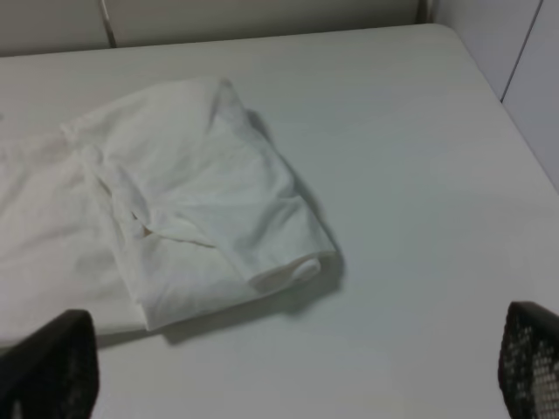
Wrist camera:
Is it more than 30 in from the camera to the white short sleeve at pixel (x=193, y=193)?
no
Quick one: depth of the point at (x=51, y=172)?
~20.5 in
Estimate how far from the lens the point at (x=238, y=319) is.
~16.2 in
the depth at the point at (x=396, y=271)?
~17.4 in
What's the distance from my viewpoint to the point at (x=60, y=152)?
~21.2 in
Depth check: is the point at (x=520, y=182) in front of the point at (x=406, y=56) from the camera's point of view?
yes
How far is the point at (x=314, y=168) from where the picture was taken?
~20.8 in
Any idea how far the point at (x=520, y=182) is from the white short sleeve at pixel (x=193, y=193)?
~12.2 in
